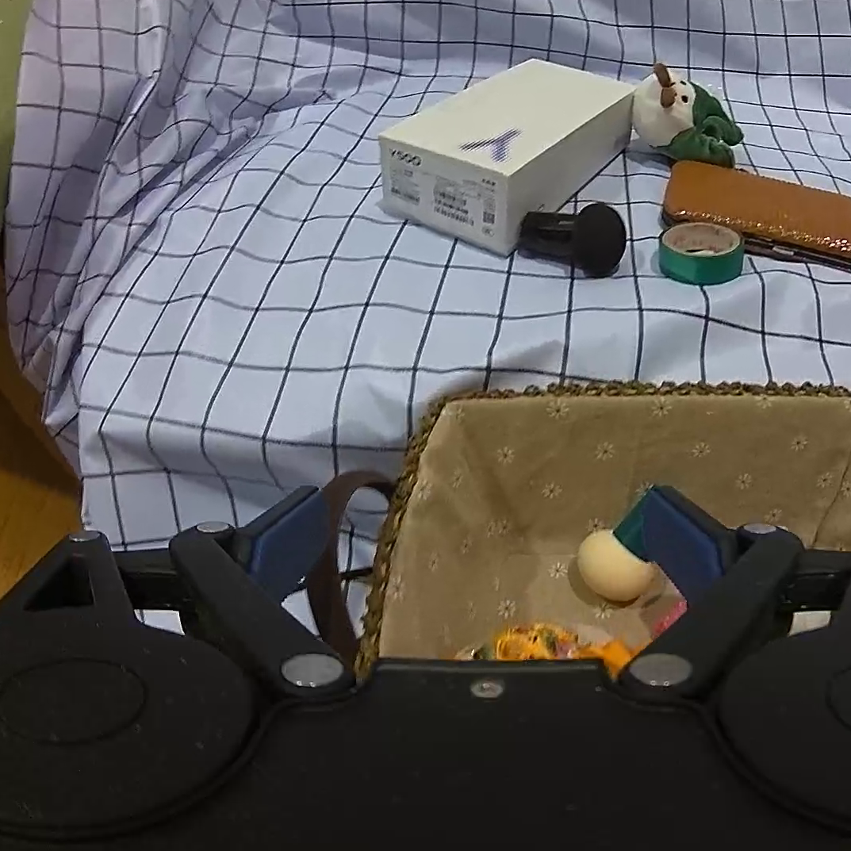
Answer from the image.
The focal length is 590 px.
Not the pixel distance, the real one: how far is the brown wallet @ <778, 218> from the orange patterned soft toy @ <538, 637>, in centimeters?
28.0

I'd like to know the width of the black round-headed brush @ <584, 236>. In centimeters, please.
3.5

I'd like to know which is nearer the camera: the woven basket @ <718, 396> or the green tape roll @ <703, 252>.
woven basket

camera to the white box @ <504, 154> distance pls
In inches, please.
12.4

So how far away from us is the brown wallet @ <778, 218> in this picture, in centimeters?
32.9

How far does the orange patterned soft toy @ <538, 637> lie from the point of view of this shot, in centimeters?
19.8

